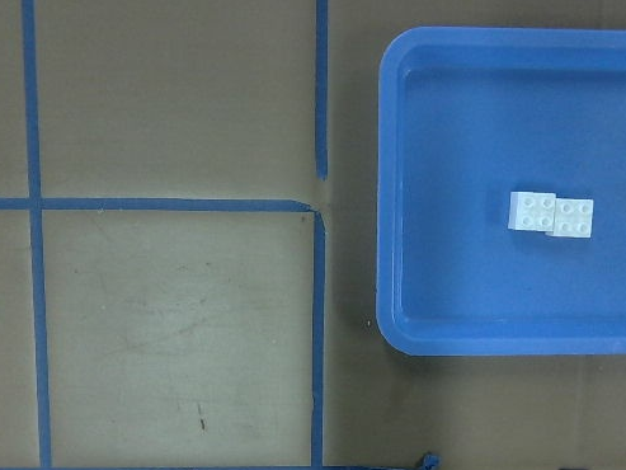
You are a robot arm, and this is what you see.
A string stretched from the point at (596, 28) to the point at (462, 239) would measure 21.1 centimetres.
A string stretched from the point at (103, 102) to the point at (547, 432) would measure 48.7 centimetres.
The distance between the lens and the point at (404, 459) is 52.5 centimetres.
The segment joining the point at (404, 459) and the point at (219, 177) has a length of 30.2 centimetres.
The distance from the camera to the point at (598, 43) is 47.2 centimetres.
